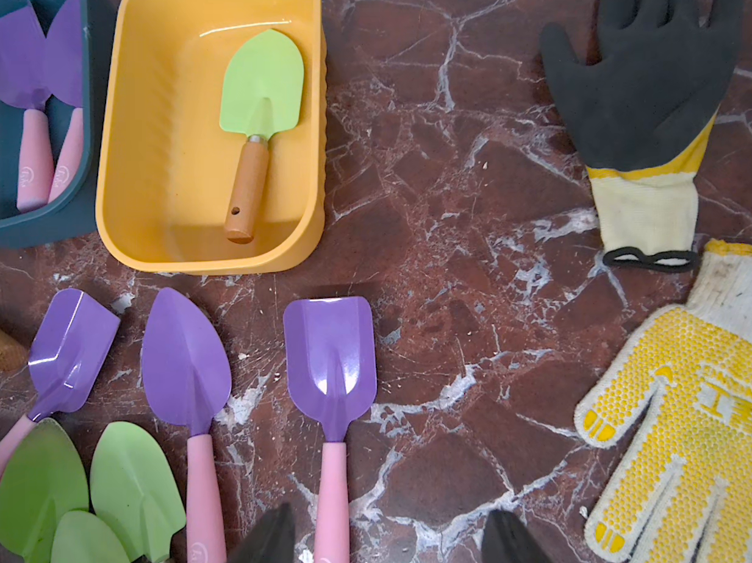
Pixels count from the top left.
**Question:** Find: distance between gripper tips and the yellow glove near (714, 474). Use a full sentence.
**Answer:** The distance separating the yellow glove near (714, 474) from the fingertips is 29.2cm.

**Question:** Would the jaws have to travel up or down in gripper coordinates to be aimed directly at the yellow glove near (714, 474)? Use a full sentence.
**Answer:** In the gripper's own frame, the vertical direction toward the yellow glove near (714, 474) is down.

